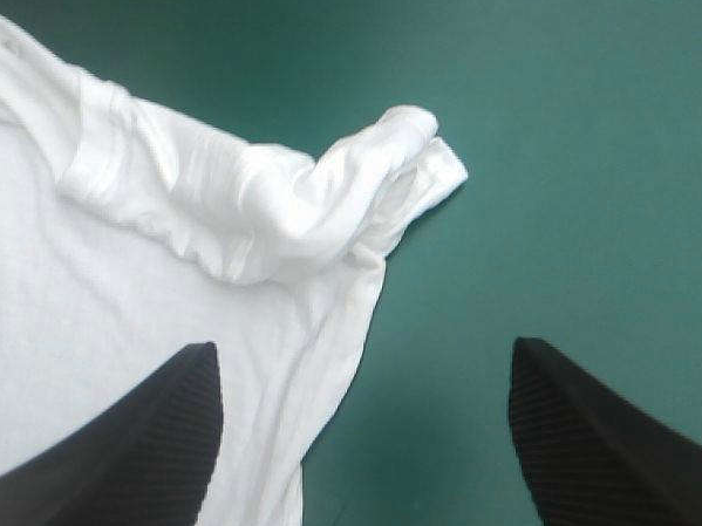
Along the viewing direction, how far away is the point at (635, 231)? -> It's 13 inches away.
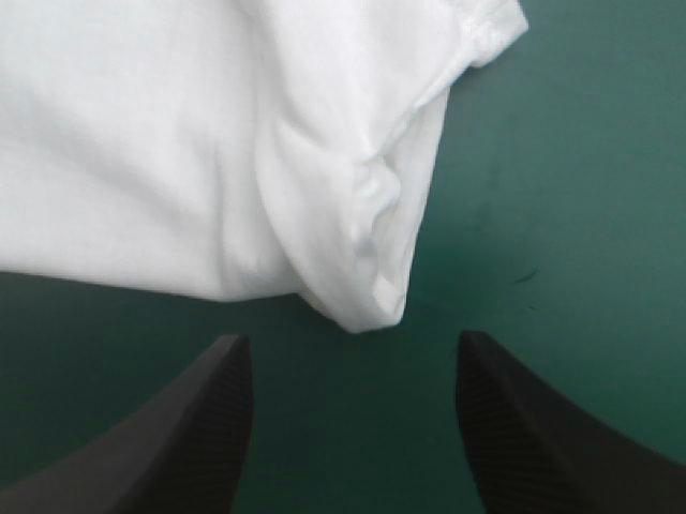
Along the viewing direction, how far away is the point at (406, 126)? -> It's 6 inches away.
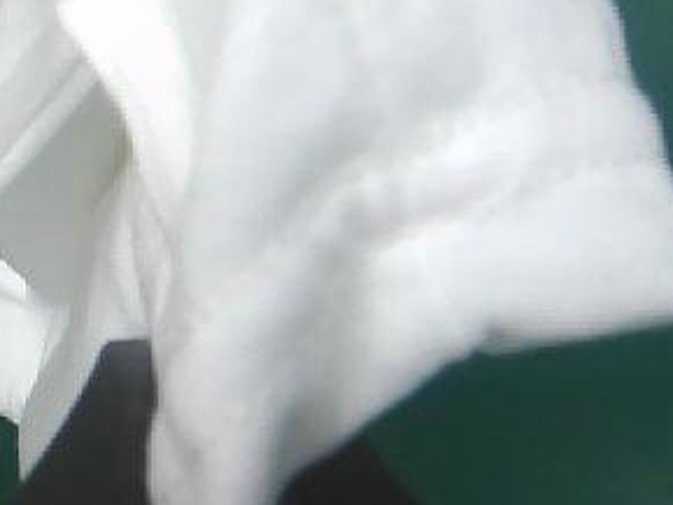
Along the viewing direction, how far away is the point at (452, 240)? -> It's 4 inches away.
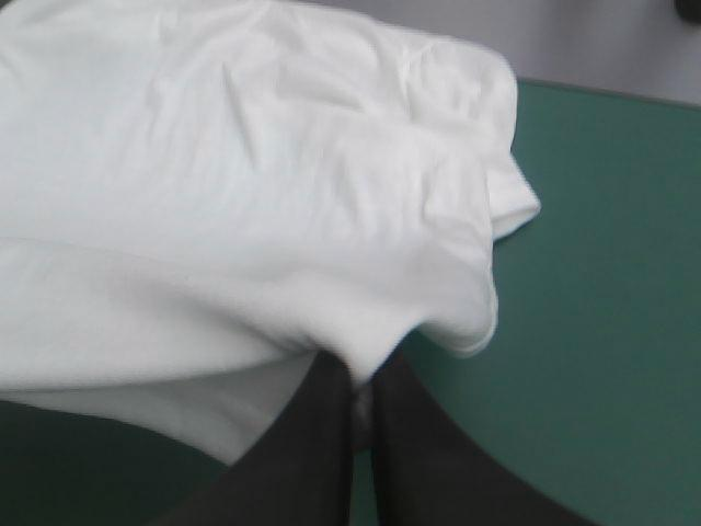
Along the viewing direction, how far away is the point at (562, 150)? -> It's 15 inches away.
